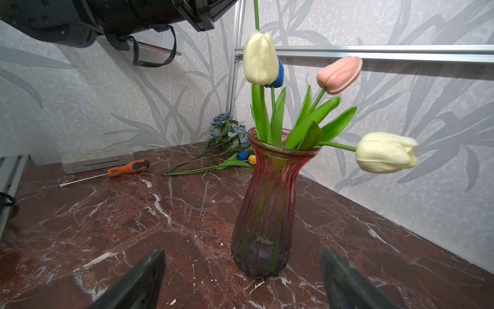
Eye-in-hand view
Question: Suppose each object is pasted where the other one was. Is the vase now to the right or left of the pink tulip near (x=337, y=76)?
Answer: right

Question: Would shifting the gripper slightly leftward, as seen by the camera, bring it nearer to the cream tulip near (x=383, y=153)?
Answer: no

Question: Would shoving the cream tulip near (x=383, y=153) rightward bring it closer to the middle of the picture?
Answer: no

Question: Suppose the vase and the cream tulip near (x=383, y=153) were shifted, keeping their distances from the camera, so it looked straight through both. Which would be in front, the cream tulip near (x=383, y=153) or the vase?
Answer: the cream tulip

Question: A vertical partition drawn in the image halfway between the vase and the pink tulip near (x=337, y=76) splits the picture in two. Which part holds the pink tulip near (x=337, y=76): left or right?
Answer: right

